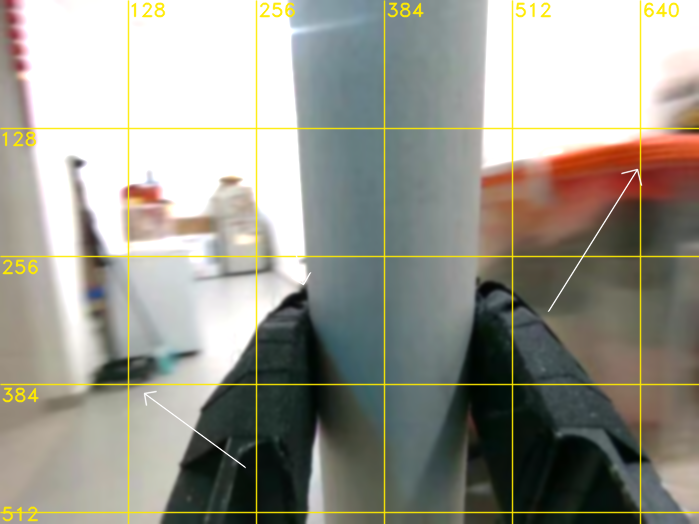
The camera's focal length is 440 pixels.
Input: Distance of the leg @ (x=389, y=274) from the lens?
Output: 7 cm.
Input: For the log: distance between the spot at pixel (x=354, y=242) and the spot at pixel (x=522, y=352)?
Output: 3 cm.
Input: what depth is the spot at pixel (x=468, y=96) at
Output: 7 cm.
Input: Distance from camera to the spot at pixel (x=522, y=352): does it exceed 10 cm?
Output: No.
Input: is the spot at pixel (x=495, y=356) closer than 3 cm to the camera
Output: No.
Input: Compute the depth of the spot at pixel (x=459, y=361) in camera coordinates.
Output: 8 cm.
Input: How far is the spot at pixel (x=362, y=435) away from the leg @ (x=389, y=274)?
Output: 3 cm.
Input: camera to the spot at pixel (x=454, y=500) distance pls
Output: 9 cm.
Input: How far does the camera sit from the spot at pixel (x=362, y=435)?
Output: 8 cm.
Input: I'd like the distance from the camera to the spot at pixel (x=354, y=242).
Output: 7 cm.
